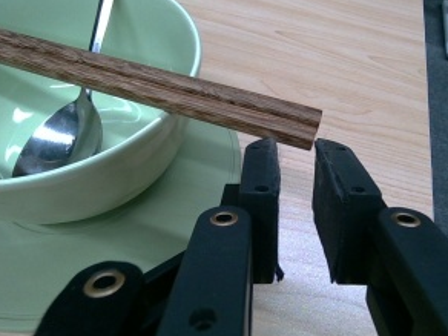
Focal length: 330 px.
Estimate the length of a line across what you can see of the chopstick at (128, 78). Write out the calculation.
Real size: about 1.1 cm
Endpoints: (124, 97), (133, 62)
Size in pixels = sqrt((133 - 124)^2 + (97 - 62)^2) = 36 px
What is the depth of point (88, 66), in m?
0.093
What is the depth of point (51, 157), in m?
0.143
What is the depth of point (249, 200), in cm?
7.5
